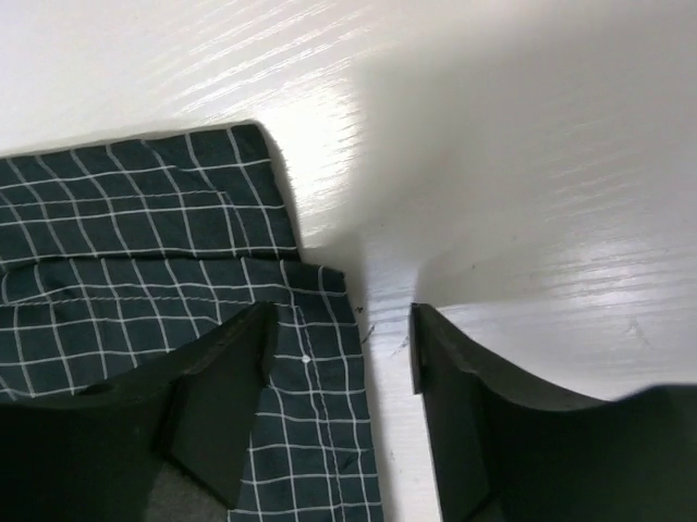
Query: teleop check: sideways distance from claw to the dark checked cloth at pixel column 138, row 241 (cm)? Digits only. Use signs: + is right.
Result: -8.2
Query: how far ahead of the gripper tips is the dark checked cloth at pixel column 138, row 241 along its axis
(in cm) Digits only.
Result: 3.2
